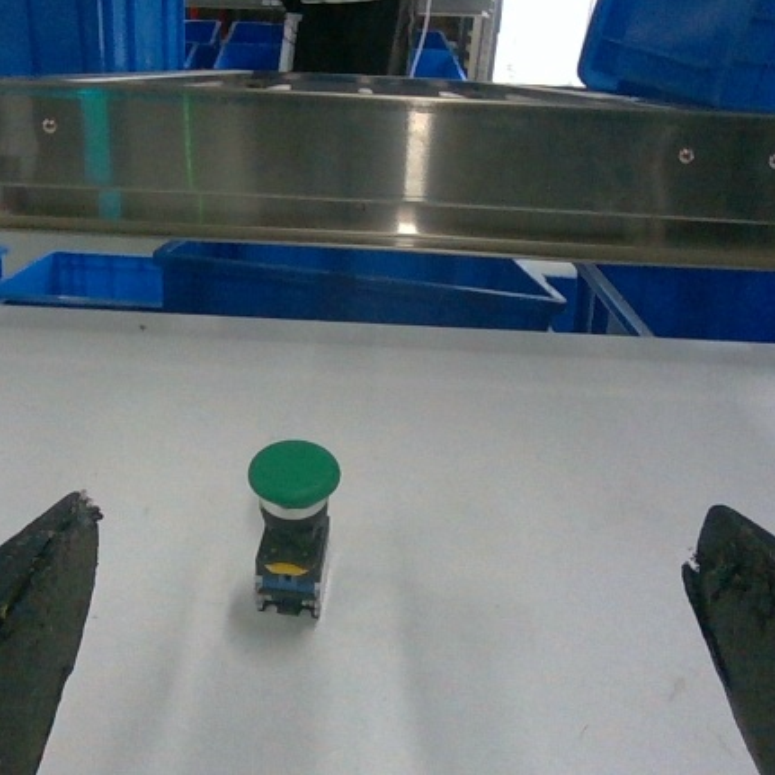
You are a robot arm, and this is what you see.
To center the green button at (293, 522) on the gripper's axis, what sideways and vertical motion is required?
Move the gripper 2.6 cm left and 13.8 cm down.

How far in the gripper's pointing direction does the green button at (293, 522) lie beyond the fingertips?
Approx. 14.8 cm.

